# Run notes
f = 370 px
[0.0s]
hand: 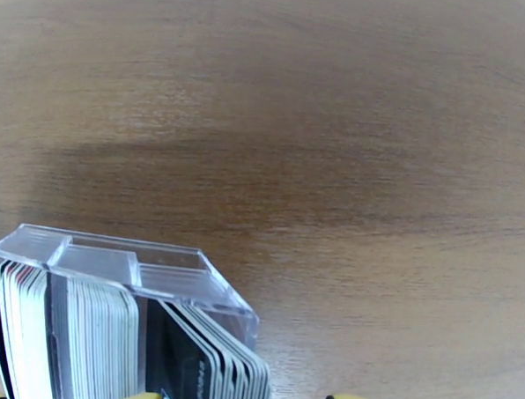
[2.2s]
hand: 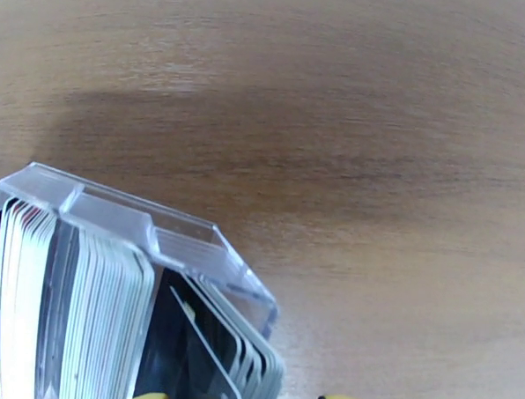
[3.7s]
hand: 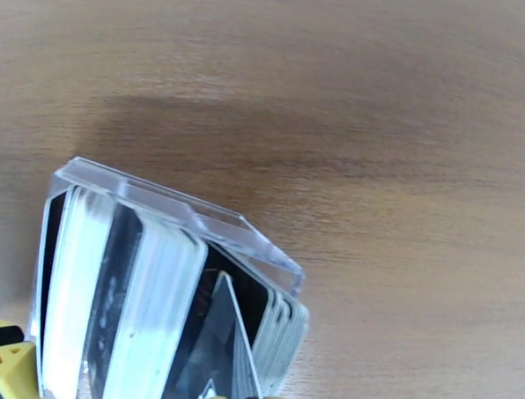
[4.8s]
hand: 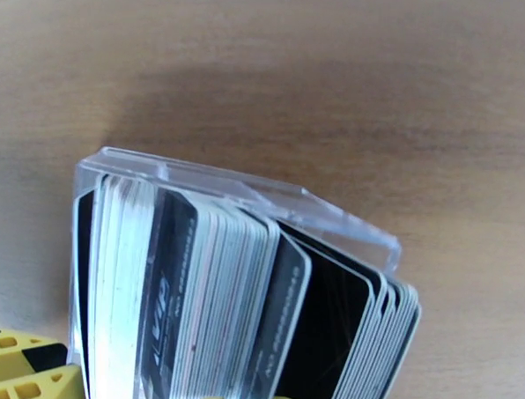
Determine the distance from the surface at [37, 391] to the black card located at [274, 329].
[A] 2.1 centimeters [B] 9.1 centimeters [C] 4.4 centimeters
B
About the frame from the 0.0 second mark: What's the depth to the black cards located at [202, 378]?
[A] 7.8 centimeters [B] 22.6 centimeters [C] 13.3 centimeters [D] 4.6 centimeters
A
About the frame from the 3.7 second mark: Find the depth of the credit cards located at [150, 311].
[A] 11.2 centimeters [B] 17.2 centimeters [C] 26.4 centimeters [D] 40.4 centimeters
A
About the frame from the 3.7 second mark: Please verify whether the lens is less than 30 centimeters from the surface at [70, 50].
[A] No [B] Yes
B
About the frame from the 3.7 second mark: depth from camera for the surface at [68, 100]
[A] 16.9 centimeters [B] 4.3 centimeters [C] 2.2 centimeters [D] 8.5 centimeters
A
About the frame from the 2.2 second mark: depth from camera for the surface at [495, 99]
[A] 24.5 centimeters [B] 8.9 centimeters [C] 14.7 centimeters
C
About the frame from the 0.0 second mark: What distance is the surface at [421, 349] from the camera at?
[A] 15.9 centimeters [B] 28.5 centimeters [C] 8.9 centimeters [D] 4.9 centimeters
A
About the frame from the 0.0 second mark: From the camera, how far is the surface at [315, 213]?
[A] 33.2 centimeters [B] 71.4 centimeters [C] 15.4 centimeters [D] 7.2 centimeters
C
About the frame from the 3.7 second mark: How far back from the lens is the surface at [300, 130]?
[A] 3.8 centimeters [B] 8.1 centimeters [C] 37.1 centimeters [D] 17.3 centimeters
D
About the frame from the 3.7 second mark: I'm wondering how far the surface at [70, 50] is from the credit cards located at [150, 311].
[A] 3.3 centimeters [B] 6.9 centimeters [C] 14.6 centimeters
C
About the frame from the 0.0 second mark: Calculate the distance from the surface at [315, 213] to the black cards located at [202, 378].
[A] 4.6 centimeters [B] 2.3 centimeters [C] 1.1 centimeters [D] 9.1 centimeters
D
